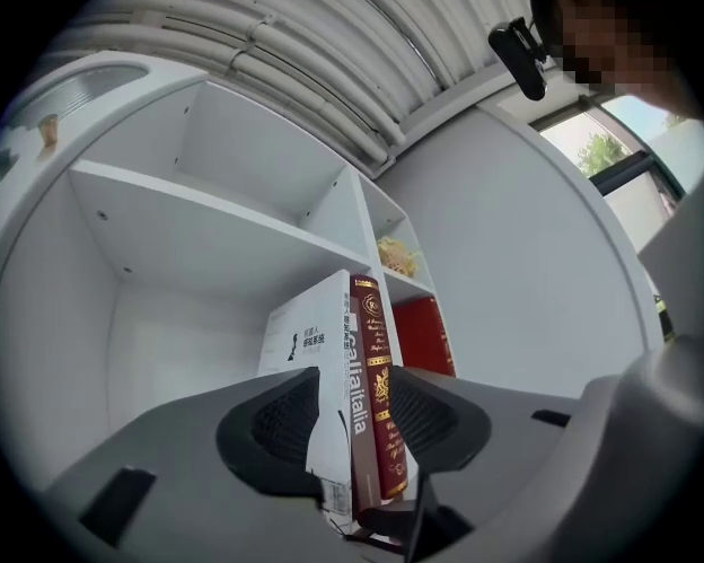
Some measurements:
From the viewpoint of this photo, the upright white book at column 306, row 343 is 14.6 centimetres away.
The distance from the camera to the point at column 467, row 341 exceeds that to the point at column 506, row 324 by 9.6 centimetres.
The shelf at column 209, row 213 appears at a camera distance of 12.6 centimetres.
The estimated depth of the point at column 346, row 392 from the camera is 11.6 centimetres.
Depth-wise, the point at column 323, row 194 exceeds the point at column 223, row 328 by 19.0 centimetres.
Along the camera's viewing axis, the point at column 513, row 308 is 52.6 centimetres out.
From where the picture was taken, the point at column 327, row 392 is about 12.5 centimetres away.
